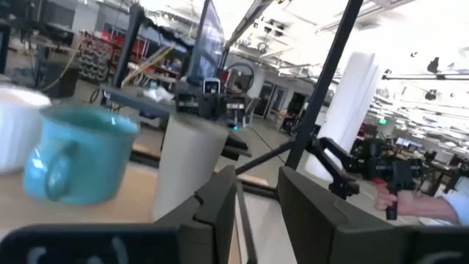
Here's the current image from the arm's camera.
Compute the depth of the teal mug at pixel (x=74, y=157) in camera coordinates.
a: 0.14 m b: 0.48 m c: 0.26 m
c
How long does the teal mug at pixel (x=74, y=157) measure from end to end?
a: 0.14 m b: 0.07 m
a
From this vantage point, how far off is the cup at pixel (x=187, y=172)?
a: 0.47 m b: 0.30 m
b
